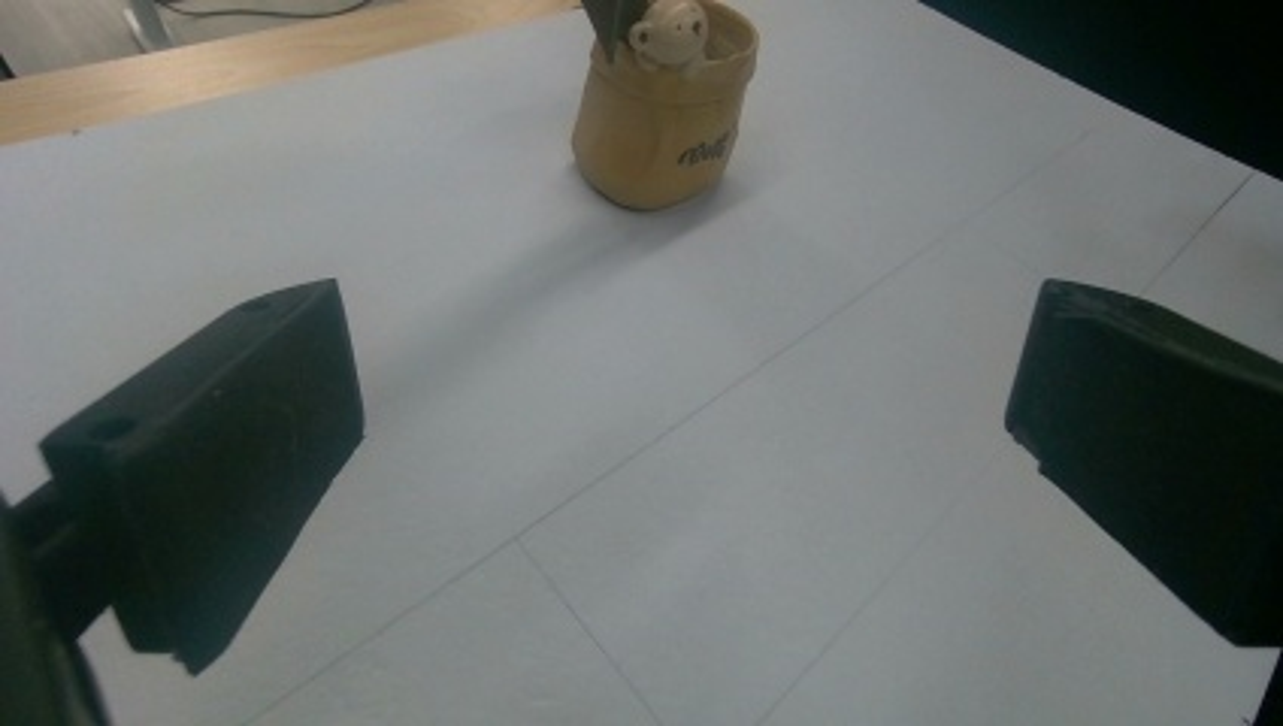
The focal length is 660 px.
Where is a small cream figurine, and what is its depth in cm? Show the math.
Position in the image: (670, 31)
Opposite edges: (630, 37), (706, 37)
Span in pixels = 706 - 630 = 76 px
Physical span ~ 3.0 cm
Distance from the camera = focal length * physical span / span in pixels = 660 * 3.0 / 76 = 26.1 cm
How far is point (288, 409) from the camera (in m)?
0.072
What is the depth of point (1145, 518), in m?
0.071
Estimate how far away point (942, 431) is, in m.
0.276
